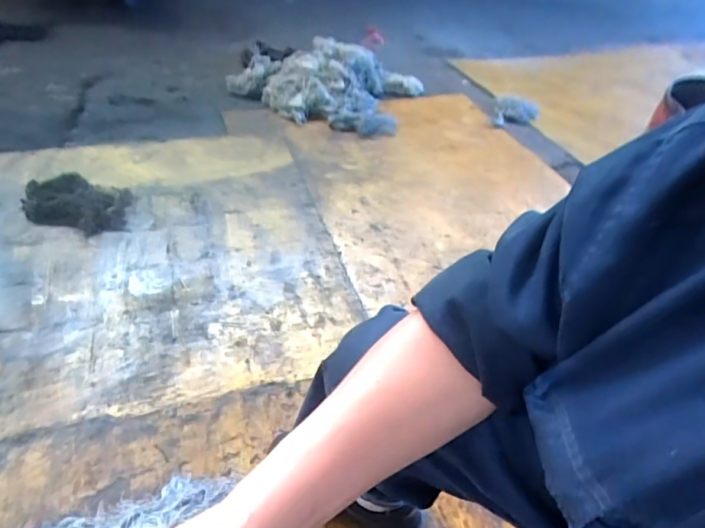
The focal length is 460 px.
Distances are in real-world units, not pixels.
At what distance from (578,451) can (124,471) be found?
0.749 m

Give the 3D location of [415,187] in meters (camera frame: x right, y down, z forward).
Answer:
(0.190, -0.231, 1.408)

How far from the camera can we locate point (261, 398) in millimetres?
859

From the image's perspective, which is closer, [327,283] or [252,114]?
[327,283]

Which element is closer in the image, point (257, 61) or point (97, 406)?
point (97, 406)

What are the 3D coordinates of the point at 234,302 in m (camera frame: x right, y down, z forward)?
(-0.263, 0.086, 1.026)

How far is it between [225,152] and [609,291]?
1397mm

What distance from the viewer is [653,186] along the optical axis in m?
0.226

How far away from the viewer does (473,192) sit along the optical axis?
54.78 inches

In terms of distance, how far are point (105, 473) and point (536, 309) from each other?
2.543 feet

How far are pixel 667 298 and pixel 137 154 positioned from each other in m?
1.501

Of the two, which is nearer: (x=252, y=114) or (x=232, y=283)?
(x=232, y=283)

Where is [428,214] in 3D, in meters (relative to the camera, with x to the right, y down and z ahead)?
(0.216, -0.142, 1.326)

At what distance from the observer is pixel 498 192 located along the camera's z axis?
1.383 m

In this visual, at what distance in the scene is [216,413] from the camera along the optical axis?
83.1cm

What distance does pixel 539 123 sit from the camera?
5.851ft

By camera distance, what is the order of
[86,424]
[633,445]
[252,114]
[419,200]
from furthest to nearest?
[252,114] → [419,200] → [86,424] → [633,445]

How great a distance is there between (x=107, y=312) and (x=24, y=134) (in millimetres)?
841

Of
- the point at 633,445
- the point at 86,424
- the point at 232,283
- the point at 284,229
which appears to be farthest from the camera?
the point at 284,229

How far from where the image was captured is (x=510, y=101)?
173.7cm

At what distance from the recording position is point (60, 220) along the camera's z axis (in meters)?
1.156

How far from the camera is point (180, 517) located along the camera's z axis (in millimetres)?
594

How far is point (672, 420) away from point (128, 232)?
1.199 m
